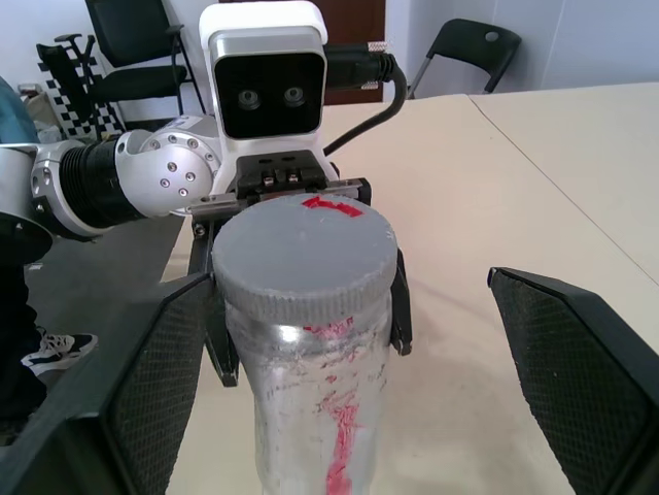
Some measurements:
Estimate the real-world distance between the spot at column 297, row 439 and the spot at column 350, row 468. Use millimetres. Answer in JSON.
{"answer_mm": 21}

For the spot at column 297, row 439 and the spot at column 538, row 316, which is farther from the camera? Answer in JSON.
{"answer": "spot at column 297, row 439"}

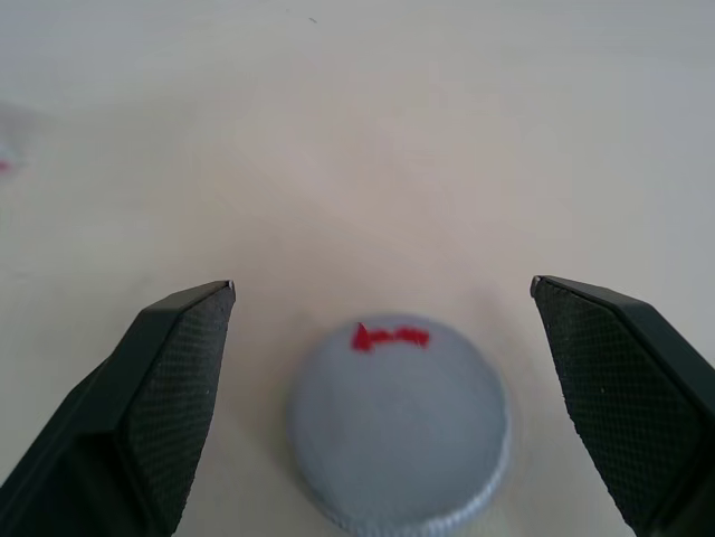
Estimate the real-world distance between the spot at column 642, row 460 and the spot at column 606, row 460. Use millimetres. Answer in JSON.
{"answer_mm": 9}

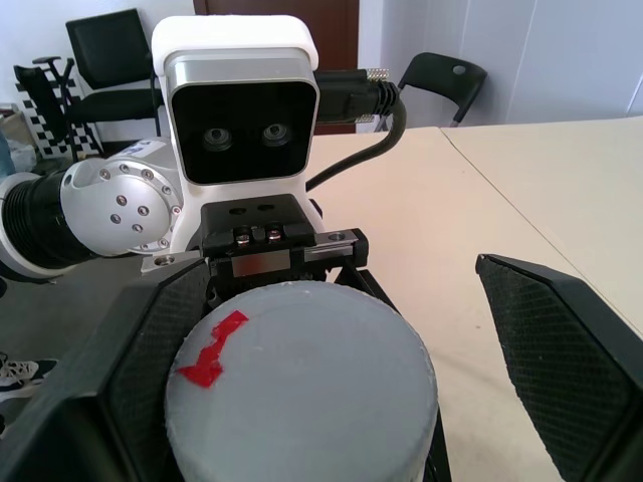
Estimate the real-world distance between the spot at column 162, row 24 and the spot at column 262, row 253. Use millimetres. Answer in JSON.
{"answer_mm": 70}

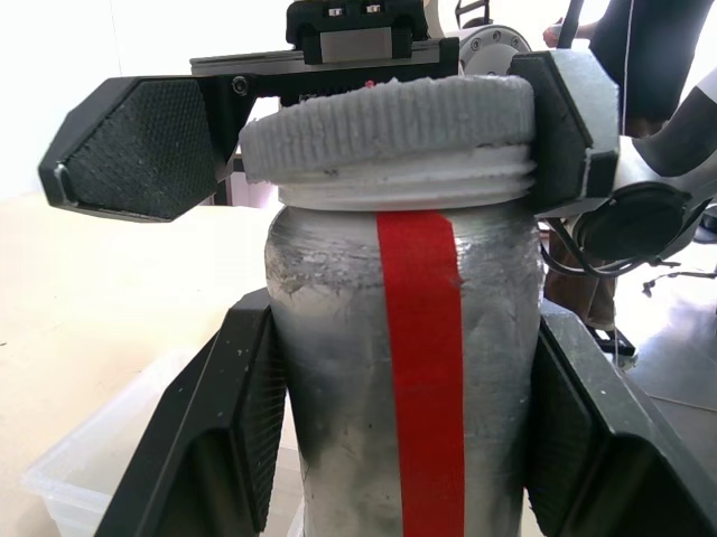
Estimate the real-world distance between the spot at column 278, row 270 and the spot at column 316, row 405. Use millimetres. Answer in JSON.
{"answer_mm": 23}

